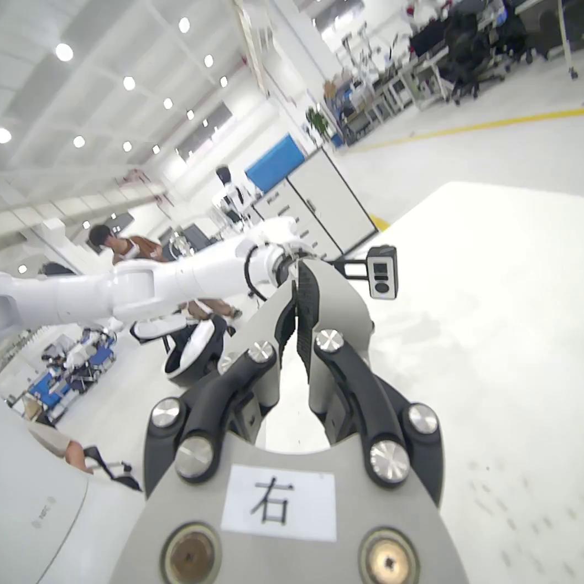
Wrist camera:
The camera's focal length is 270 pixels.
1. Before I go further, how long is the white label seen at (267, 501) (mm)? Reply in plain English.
My estimate is 23 mm.
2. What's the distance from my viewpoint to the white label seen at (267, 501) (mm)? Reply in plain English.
The camera is 52 mm from the white label seen at (267, 501).
